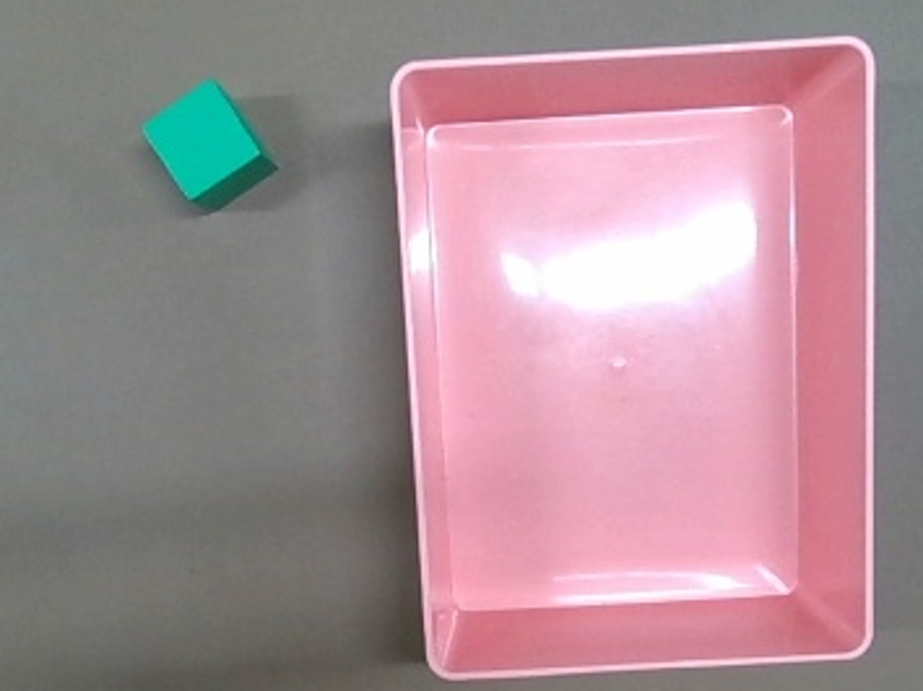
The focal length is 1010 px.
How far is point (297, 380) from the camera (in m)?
0.619
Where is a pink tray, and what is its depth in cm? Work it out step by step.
Position in the image: (833, 359)
Edges: (630, 53), (664, 665)
Size in pixels = √((664 − 630)² + (665 − 53)²) = 613 px
True size ≈ 32.6 cm
Depth = focal length × true size / size in pixels = 1010 × 32.6 / 613 = 53.7 cm
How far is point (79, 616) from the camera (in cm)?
64.5
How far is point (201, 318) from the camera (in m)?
0.614
